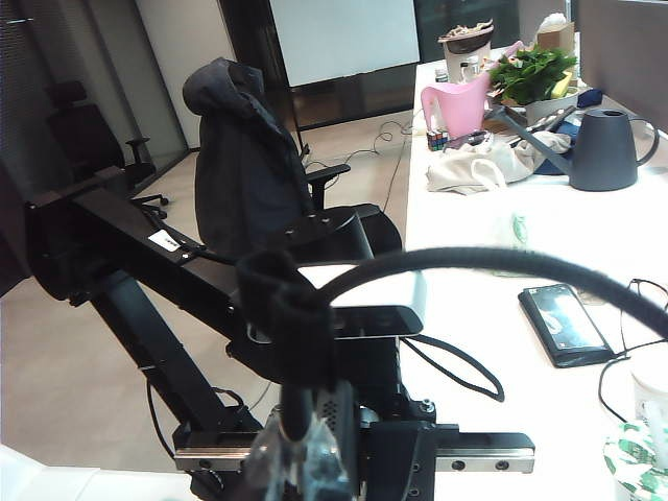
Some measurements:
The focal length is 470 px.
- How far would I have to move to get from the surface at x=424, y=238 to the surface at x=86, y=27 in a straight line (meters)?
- 4.267 meters.
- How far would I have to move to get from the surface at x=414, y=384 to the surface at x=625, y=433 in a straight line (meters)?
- 0.296 meters.
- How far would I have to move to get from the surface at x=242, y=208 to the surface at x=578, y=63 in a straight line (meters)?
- 1.535 meters.
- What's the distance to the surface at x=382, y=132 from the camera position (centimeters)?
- 473.7 centimeters.
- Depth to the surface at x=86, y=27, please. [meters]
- 4.101 meters.
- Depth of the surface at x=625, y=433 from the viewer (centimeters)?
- 46.0 centimeters.
